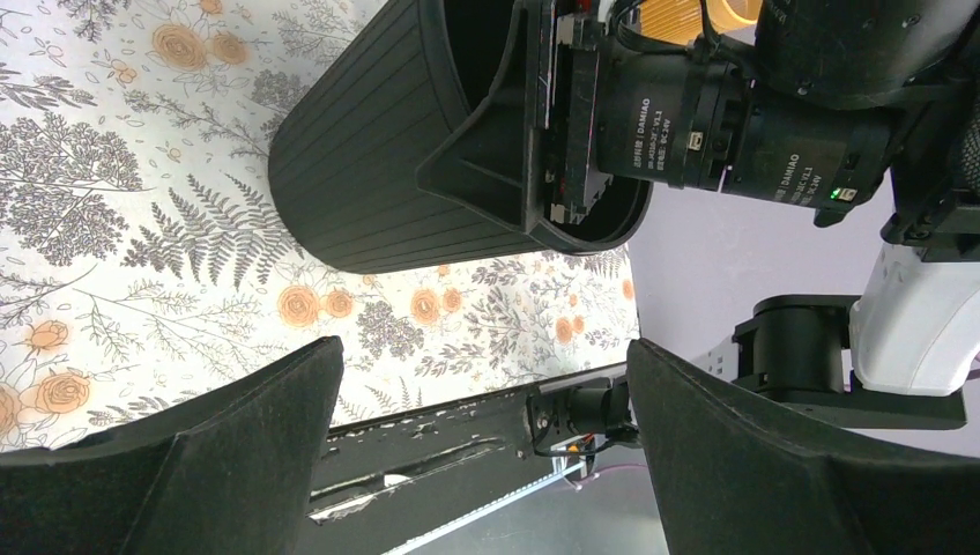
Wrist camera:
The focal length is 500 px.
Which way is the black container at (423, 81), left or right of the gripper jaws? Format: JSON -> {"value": "left"}
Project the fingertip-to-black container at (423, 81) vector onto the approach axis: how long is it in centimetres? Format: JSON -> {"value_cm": 17.1}
